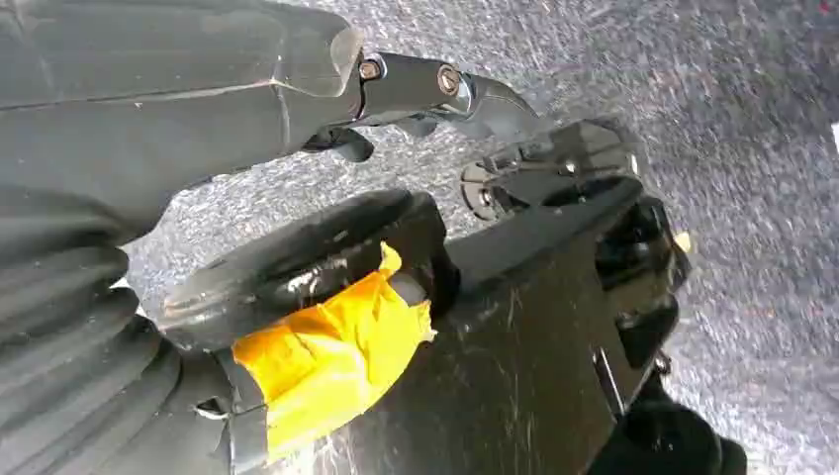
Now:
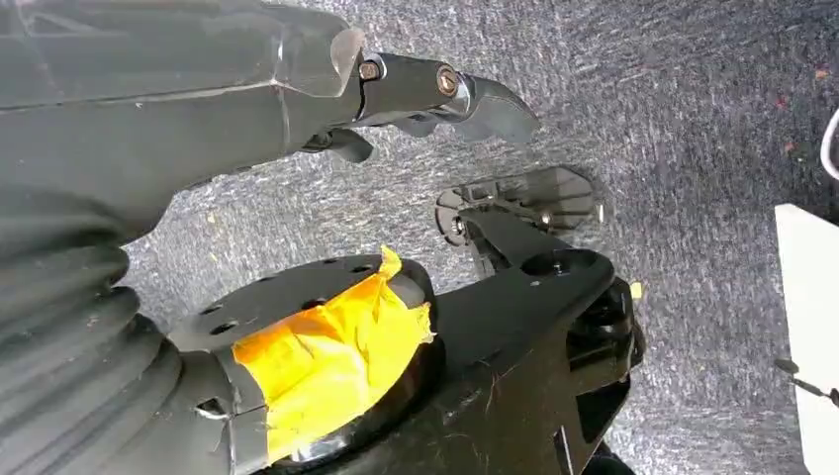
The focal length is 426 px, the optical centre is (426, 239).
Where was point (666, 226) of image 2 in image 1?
[708, 167]
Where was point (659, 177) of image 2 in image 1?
[693, 116]
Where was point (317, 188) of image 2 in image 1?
[343, 183]
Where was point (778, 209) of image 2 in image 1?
[835, 128]
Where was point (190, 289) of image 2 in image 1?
hidden
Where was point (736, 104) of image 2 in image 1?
[771, 19]
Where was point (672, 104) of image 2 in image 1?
[697, 34]
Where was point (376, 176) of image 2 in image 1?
[398, 162]
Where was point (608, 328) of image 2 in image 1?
[643, 246]
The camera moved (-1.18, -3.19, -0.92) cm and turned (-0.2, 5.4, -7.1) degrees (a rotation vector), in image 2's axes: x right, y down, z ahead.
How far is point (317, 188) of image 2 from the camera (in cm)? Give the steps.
Same point in image 1: (343, 183)
Lens distortion: small
With the camera's turn undone = (343, 183) rotated by (0.2, -5.4, 7.1) degrees = (308, 168)
Parallax in y = 168 − 188 = -20 px
Pixels from centre = 168 − 239 = -71 px
Depth = (focal length × move down − pixels from centre × move ahead) / parallax = (426 × (-3.19) − (-71) × (-0.92)) / (-20) = (-1358.94 − 65.32) / (-20) = -1424.26 / (-20) = 71.2 cm
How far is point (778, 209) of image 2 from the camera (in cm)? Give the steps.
Same point in image 1: (835, 128)
Lens distortion: small
With the camera's turn undone = (835, 128) rotated by (0.2, -5.4, 7.1) degrees = (774, 180)
Parallax in y = 180 − 209 = -29 px
Pixels from centre = 180 − 239 = -59 px
Depth = (focal length × move down − pixels from centre × move ahead) / parallax = (426 × (-3.19) − (-59) × (-0.92)) / (-29) = (-1358.94 − 54.28) / (-29) = -1413.22 / (-29) = 48.7 cm
